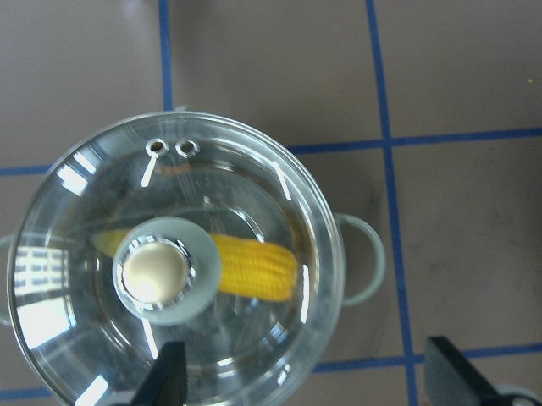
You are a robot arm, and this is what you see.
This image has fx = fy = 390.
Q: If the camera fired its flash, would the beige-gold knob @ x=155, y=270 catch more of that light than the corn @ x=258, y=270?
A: Yes.
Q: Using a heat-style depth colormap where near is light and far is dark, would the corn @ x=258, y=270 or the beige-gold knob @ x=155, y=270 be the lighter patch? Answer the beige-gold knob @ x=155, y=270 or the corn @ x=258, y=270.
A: The beige-gold knob.
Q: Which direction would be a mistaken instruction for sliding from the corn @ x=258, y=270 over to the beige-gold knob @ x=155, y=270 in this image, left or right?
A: Right.
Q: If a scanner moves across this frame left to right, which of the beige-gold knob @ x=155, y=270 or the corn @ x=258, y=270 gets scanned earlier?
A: The beige-gold knob.
